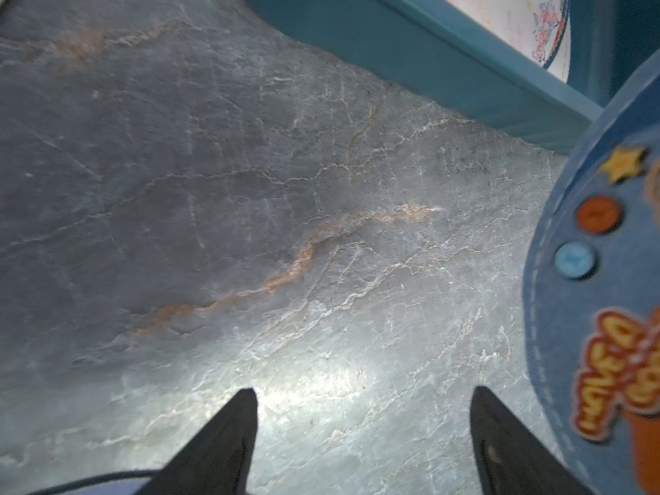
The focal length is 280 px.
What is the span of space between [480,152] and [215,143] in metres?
0.17

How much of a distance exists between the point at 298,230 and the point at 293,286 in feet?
0.09

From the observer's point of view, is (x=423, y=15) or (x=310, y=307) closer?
(x=423, y=15)

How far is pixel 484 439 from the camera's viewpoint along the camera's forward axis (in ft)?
0.27

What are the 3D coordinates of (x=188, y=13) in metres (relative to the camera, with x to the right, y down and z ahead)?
(-0.059, -0.093, 0.124)

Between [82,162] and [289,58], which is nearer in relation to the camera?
[82,162]

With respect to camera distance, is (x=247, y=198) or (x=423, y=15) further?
(x=247, y=198)

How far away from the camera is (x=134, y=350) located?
0.405 feet

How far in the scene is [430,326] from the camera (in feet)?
0.61

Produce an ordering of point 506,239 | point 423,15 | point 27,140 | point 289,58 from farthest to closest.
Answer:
point 506,239 > point 289,58 > point 27,140 > point 423,15

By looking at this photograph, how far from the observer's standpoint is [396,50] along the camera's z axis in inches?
4.53

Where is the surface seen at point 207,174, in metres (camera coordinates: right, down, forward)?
(-0.053, -0.030, 0.130)

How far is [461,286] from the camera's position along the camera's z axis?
195mm

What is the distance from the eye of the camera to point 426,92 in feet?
0.49

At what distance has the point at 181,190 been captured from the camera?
0.415ft

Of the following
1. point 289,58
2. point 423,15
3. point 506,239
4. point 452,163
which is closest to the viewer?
point 423,15

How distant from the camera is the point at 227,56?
13.0 centimetres

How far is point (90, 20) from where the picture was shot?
0.370ft

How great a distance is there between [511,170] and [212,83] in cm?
21.2

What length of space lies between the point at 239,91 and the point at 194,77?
1.8 centimetres

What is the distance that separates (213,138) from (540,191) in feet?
0.83

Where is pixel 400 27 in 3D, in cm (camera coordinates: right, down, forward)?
(2.6, -7.5, 9.9)

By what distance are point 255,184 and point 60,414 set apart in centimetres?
11.1
